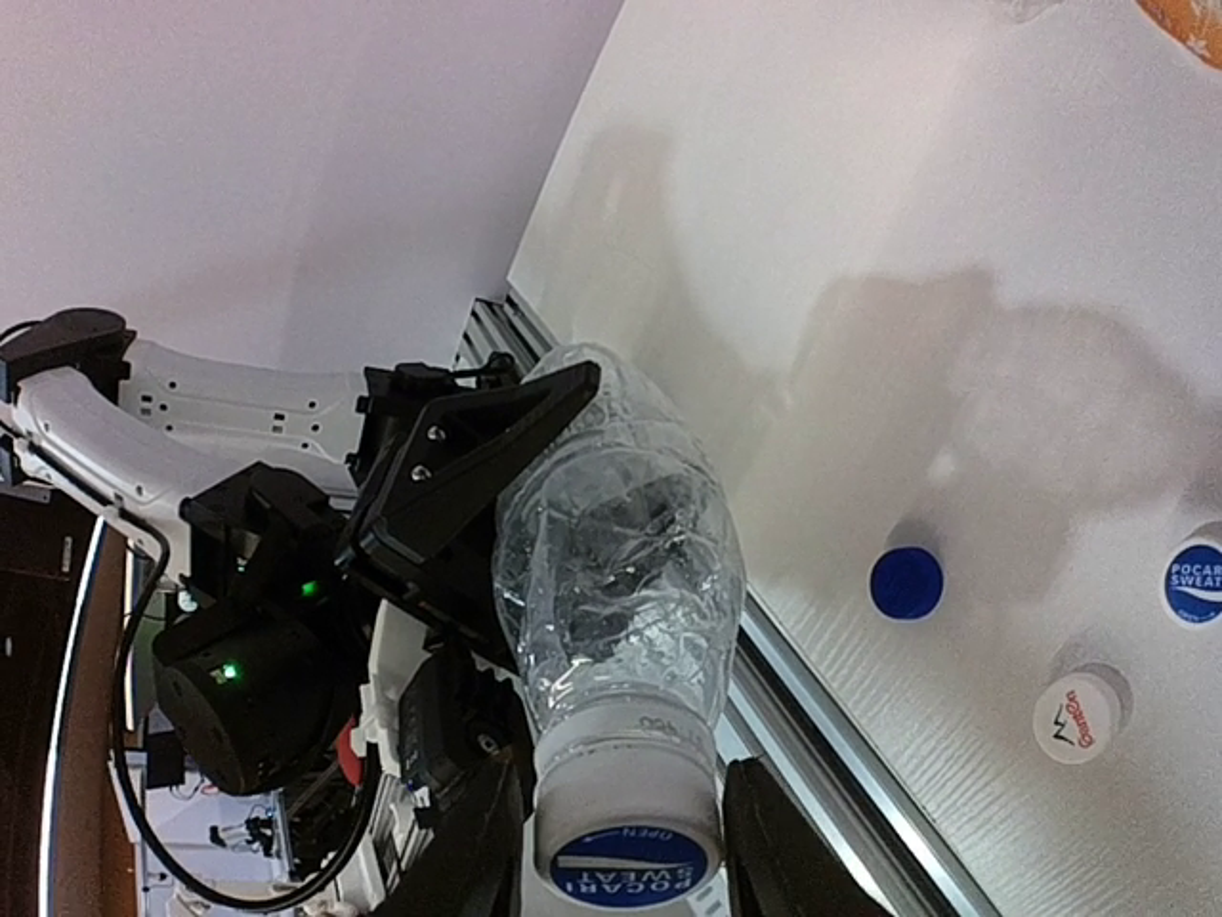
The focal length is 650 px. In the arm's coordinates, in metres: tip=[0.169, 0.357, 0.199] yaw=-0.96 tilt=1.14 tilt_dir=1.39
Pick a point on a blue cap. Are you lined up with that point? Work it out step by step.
Blue cap: at (905, 581)
Going straight down, the gripper lands at: (1052, 666)
Offset right in the picture: about -0.060 m
Offset up in the picture: about 0.040 m
Picture right, in the arm's axes = (cos(yaw), sin(yaw)) = (cos(-0.96), sin(-0.96)) = (0.574, -0.819)
Picture up, in the arm's axes = (-sin(yaw), cos(yaw)) = (0.819, 0.574)
Move = offset right * picture right + offset up * picture up = -0.060 * (0.574, -0.819) + 0.040 * (0.819, 0.574) = (-0.002, 0.072) m
Target = tip + move = (0.169, 0.357) + (-0.002, 0.072) = (0.167, 0.429) m
Distance to move = sqrt((-0.002)^2 + 0.072^2) = 0.072 m
Lined up (within 0.02 m)? 0.072 >= 0.02, so no
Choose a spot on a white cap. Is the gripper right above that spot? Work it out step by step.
White cap: at (1079, 715)
Going straight down, the gripper lands at: (1052, 666)
Offset right in the picture: about 0.014 m
Offset up in the picture: about -0.016 m
Picture right, in the arm's axes = (cos(yaw), sin(yaw)) = (cos(-0.96), sin(-0.96)) = (0.574, -0.819)
Picture up, in the arm's axes = (-sin(yaw), cos(yaw)) = (0.819, 0.574)
Move = offset right * picture right + offset up * picture up = 0.014 * (0.574, -0.819) + (-0.016) * (0.819, 0.574) = (-0.005, -0.021) m
Target = tip + move = (0.169, 0.357) + (-0.005, -0.021) = (0.164, 0.336) m
Distance to move = sqrt((-0.005)^2 + (-0.021)^2) = 0.022 m
Lined up (within 0.02 m)? 0.022 >= 0.02, so no
